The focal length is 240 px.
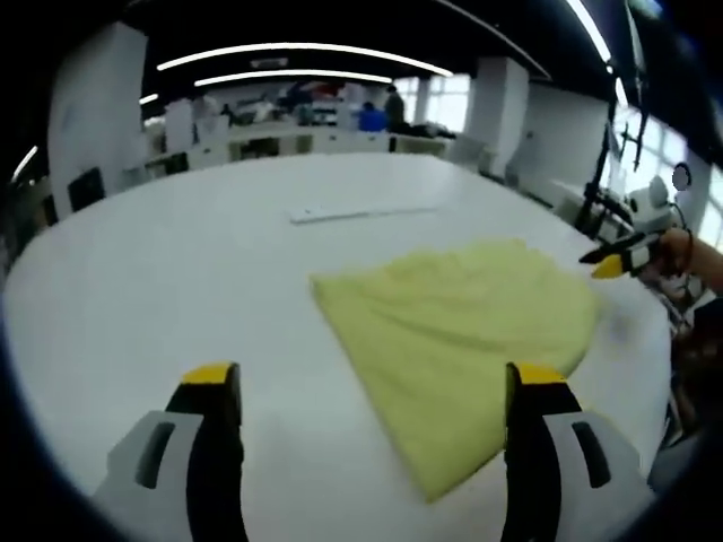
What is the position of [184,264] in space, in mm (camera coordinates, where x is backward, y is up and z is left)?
(-241, 1, 238)

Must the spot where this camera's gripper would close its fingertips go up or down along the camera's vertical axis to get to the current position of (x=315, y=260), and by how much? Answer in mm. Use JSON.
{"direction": "up", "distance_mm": 57}

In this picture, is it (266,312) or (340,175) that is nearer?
(266,312)

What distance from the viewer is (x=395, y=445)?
0.12 m

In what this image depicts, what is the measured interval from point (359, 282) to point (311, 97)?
6.27 m

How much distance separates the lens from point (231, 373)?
0.280 feet

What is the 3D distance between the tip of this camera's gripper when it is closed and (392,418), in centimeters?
5.3

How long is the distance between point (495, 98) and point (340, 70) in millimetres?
3864

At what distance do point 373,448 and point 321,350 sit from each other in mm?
86

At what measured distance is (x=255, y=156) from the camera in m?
3.95

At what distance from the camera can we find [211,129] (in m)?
1.48

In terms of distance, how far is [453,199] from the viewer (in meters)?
0.53

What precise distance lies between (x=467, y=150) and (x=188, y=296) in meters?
2.69

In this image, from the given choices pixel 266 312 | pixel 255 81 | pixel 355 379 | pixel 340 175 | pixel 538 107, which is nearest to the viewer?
pixel 355 379

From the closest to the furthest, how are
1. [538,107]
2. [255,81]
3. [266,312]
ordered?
[266,312]
[538,107]
[255,81]

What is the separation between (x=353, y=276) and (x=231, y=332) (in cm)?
13.6

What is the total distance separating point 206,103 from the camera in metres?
2.51

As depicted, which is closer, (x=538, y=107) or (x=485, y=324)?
(x=485, y=324)

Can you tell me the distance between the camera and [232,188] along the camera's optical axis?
19.11 inches

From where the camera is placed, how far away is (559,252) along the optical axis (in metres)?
0.37

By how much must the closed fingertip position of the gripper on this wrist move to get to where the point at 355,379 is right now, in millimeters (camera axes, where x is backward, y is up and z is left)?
(-35, -32, 8)

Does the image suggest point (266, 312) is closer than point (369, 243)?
Yes

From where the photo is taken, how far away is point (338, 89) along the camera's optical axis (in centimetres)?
482.4

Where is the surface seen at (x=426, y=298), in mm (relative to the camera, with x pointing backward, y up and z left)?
(-232, -33, -55)

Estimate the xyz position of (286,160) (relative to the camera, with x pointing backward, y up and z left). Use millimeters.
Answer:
(-730, 357, 287)

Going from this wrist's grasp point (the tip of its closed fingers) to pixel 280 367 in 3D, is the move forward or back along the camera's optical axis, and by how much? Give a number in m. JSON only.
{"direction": "forward", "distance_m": 0.035}

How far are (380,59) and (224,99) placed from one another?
13.059ft
